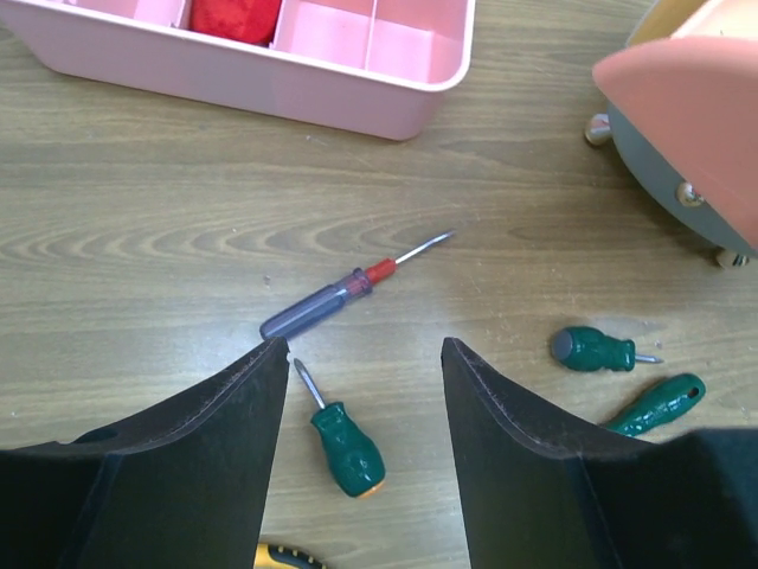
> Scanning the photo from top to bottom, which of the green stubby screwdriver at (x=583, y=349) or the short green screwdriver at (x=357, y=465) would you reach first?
the green stubby screwdriver
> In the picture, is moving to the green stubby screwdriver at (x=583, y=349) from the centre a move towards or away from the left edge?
away from
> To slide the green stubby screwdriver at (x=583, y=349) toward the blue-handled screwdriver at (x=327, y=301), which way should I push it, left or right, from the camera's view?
left
